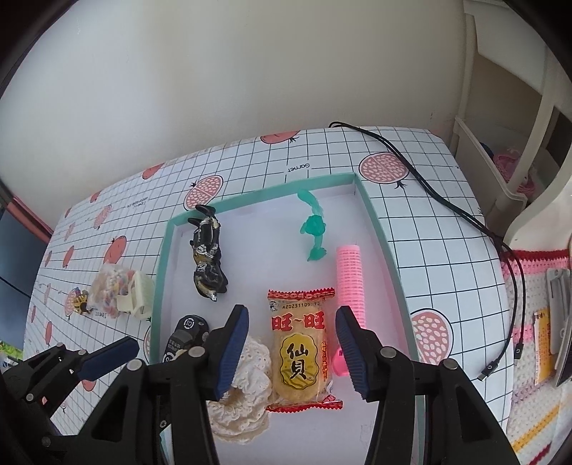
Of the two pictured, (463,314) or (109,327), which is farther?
(109,327)

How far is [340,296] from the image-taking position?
0.17 metres

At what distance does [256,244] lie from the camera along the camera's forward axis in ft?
0.77

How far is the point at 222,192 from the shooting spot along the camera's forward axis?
0.29 meters

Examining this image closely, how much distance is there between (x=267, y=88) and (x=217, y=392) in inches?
17.44

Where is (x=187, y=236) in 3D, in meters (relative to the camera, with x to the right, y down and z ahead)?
(-0.133, -0.021, 0.263)

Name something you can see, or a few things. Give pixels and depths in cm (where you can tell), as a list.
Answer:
- red-and-yellow snack packet (300, 347): 15.1 cm
- black cable (446, 204)
- cream lace scrunchie (243, 404)
- teal-rimmed white tray (162, 264): 22.0 cm
- pink roller (350, 279): 16.9 cm

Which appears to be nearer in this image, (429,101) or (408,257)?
(408,257)

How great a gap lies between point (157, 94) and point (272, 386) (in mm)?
544

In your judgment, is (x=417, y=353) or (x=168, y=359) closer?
(x=417, y=353)

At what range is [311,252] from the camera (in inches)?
8.38

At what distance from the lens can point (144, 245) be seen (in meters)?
0.28

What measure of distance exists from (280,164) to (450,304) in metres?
0.27

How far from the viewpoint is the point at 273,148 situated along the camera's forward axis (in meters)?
0.32

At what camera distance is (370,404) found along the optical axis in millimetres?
138

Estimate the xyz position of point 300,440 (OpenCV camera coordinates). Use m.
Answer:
(0.009, 0.157, 0.134)

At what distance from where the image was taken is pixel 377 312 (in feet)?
0.57

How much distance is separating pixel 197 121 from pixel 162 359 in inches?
17.75
